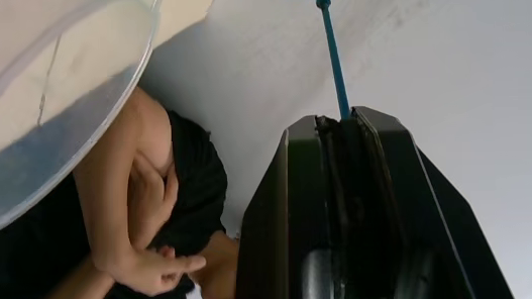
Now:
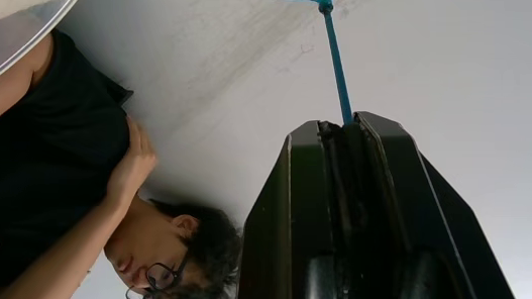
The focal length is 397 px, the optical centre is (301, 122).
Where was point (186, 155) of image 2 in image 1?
hidden
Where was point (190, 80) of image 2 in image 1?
[260, 113]
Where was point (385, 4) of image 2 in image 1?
[439, 8]
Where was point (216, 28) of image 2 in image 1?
[277, 60]
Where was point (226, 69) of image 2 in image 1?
[292, 97]
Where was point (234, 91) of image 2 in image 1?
hidden
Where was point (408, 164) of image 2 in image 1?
on the gripper
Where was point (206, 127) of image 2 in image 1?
hidden
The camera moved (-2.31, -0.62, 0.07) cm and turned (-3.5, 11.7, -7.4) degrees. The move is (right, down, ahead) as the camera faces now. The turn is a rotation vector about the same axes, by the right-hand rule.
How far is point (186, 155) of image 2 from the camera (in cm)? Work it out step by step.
Match in image 1: hidden, so can't triangulate
Estimated depth ≈ 87.3 cm
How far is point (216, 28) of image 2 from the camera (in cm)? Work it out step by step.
Match in image 1: (277, 60)
Lens distortion: small
Corrected for the turn = (277, 60) rotated by (3.5, -11.7, 7.4) degrees = (203, 24)
Parallax in x = 203 − 216 = -13 px
Pixels from centre = 203 − 301 = -98 px
Depth = (focal length × move right − pixels from centre × move ahead) / parallax = (397 × (-2.31) − (-98) × 0.07) / (-13) = (-917.07 − (-6.86)) / (-13) = -910.21 / (-13) = 70.0 cm
